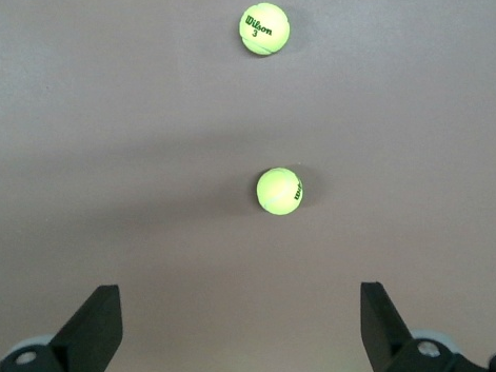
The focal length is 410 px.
How wide does the hand have to open to take the tennis ball @ (263, 23) (centimetres)?
6.3 centimeters
